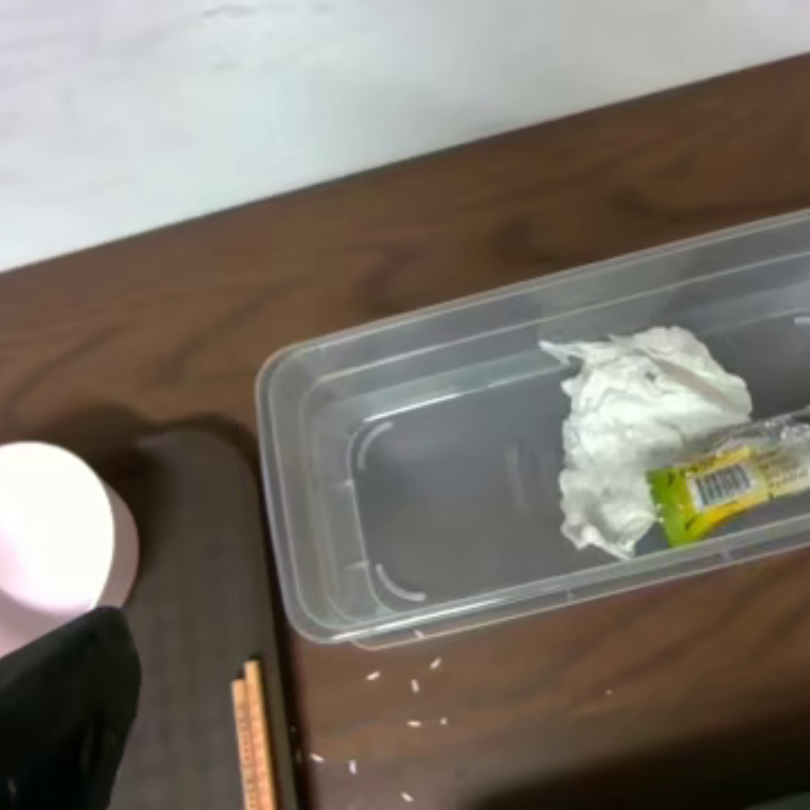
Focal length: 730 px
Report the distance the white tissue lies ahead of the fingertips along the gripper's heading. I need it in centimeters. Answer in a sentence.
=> The white tissue is 27.4 centimetres ahead.
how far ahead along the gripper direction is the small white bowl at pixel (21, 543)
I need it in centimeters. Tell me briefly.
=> About 26.9 centimetres along the axis.
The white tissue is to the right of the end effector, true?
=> yes
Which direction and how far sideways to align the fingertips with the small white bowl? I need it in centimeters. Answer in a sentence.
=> That's 26.4 centimetres to the left.
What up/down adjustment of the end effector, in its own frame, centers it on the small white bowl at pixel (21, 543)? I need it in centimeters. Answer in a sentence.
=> Move 17.4 centimetres down.
